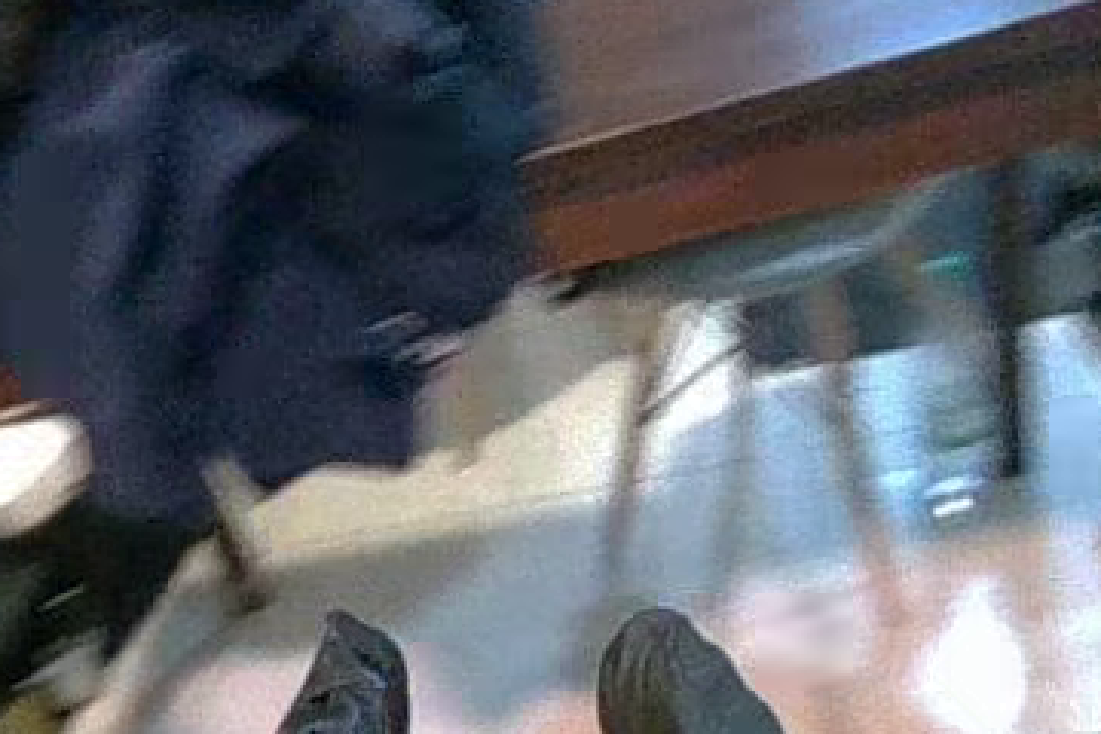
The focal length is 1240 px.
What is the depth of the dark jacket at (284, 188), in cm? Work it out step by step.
Real size ≈ 23.5 cm
Edges: (43, 42), (488, 312)
Size in the image = √((488 − 43)² + (312 − 42)²) = 521 px
Depth = focal length × real size ÷ size in the image = 1240 × 23.5 ÷ 521 = 55.9 cm
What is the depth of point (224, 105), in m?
0.532
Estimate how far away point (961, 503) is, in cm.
125.2
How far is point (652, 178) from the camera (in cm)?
58.7
